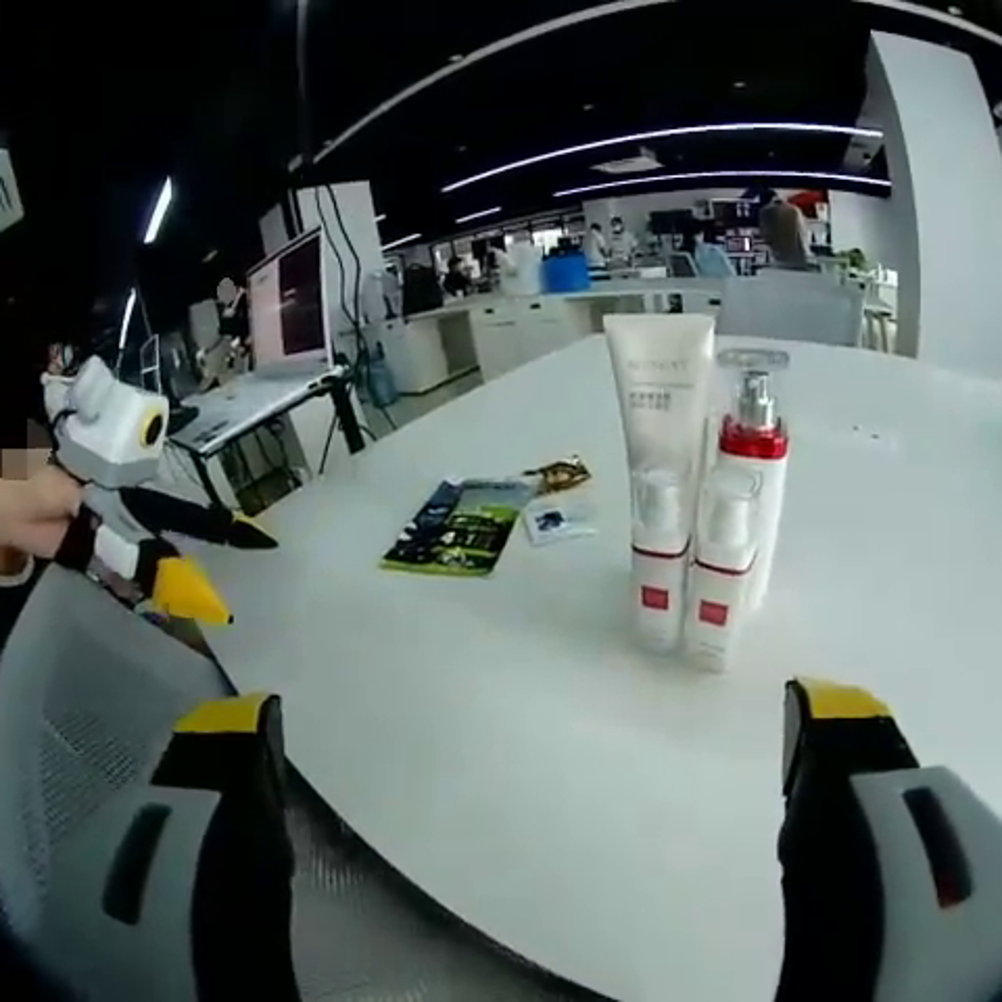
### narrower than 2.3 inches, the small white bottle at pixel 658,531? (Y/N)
Y

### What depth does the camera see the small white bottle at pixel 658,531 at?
8.0 inches

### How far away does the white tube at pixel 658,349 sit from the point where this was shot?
8.4 inches

